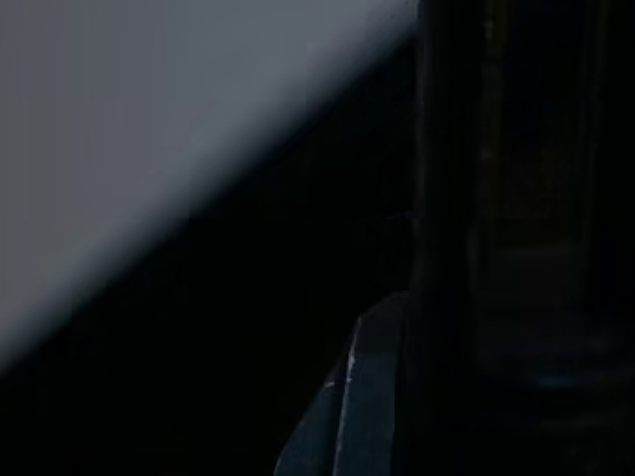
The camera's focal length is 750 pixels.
The distance between the lens and the point at 364,364 is 8 centimeters.
In camera coordinates, the point at 371,322 has a depth of 8 centimeters.
The point at 371,322 lies at a distance from the point at 582,210 of about 3 centimeters.
Along the camera's viewing axis, the point at 580,135 is 6 centimeters out.
The estimated depth of the point at 582,210 from the camera is 6 centimeters.
From the viewpoint of this photo, the point at 377,324 is 8 centimeters away.
The z-distance from the camera to the point at 505,337 is 7 centimeters.
In this image, the depth of the point at 389,414 is roughly 7 centimeters.
